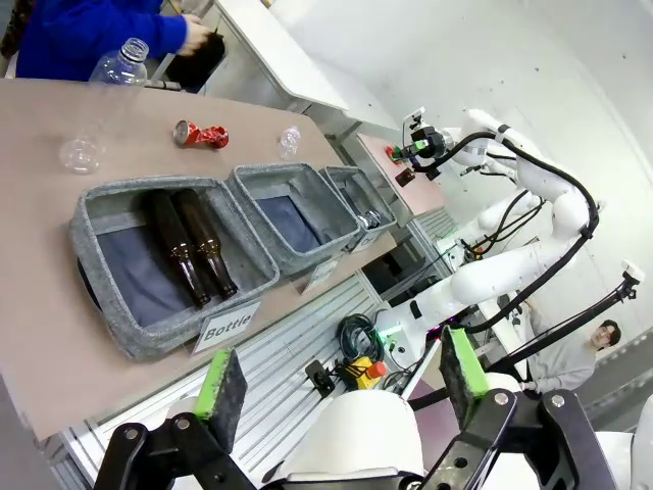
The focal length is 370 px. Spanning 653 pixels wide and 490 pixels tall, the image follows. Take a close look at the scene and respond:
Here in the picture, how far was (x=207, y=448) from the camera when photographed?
86 mm

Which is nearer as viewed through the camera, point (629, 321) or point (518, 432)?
point (518, 432)

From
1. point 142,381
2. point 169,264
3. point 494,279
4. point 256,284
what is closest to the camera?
point 142,381

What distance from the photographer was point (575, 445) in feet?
0.227

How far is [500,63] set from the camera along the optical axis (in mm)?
3023

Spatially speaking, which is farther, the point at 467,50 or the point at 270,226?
the point at 467,50

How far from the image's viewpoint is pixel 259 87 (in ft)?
7.518

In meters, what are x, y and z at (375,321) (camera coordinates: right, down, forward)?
(0.153, 0.219, 1.136)

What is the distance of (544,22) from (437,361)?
343.3cm

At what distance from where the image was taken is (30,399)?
0.293 metres

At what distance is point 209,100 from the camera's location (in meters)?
0.902

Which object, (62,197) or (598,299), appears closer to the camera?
(62,197)

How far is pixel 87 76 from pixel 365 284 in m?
1.039

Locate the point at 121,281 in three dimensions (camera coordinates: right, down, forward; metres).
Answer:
(-0.289, 0.043, 0.467)

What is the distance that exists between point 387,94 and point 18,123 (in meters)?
3.700

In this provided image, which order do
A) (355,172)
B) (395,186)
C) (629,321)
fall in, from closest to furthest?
(355,172), (395,186), (629,321)

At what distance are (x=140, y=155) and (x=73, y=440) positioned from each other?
19.94 inches

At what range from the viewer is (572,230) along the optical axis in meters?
0.788

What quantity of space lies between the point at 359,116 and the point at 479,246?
3.792 ft

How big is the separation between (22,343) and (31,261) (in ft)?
0.373

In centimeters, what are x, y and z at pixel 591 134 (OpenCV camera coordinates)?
(249.7, -110.2, 274.7)

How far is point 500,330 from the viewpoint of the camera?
2046 mm

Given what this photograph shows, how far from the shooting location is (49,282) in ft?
1.266
